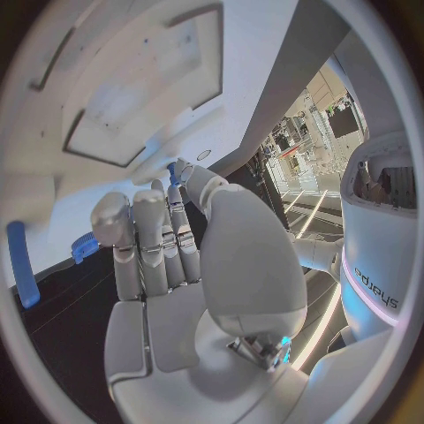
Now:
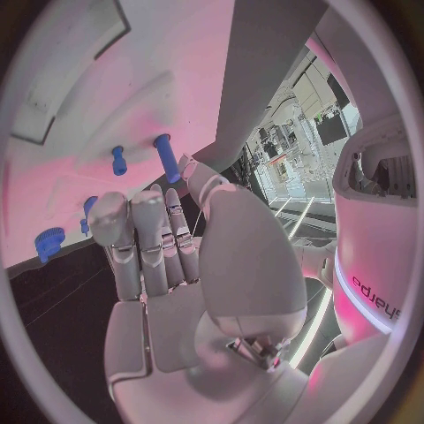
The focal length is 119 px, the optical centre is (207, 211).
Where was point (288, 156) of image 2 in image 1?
[300, 149]
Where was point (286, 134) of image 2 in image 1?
[298, 126]
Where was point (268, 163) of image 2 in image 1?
[279, 156]
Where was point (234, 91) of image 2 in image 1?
[261, 111]
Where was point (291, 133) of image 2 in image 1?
[303, 125]
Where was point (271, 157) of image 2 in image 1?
[283, 150]
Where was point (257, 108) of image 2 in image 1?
[276, 117]
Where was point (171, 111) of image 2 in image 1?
[216, 133]
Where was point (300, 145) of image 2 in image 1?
[313, 137]
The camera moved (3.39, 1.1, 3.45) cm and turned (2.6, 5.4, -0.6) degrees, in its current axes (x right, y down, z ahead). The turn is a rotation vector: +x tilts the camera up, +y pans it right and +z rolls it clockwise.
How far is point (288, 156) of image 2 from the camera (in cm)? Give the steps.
Same point in image 1: (300, 149)
Lens distortion: too large to triangulate
Depth ≈ 263.4 cm
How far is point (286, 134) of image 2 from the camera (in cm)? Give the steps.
Same point in image 1: (298, 126)
Lens distortion: too large to triangulate
Depth ≈ 250.3 cm
